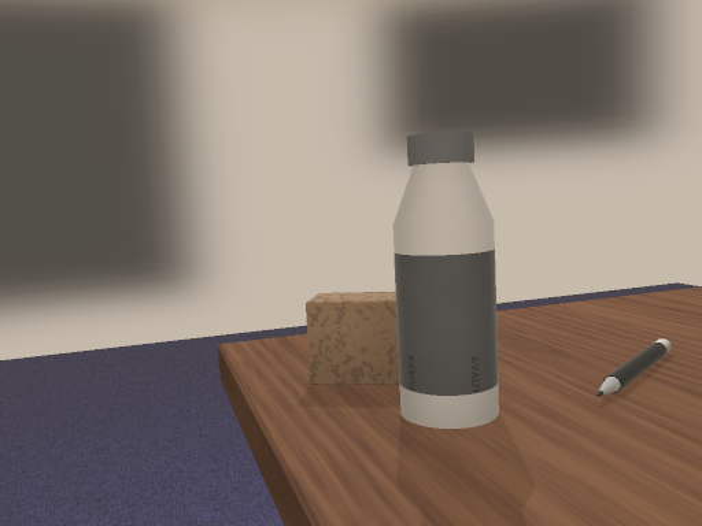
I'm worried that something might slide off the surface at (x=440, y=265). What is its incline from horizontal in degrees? 90
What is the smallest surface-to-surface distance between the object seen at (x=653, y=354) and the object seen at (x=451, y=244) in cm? 4.6
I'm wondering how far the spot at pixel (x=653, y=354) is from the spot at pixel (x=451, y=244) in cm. 16.2
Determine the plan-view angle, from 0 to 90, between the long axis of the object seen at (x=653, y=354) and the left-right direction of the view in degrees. 49
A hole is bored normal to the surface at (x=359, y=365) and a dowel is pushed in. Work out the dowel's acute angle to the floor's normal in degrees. 90
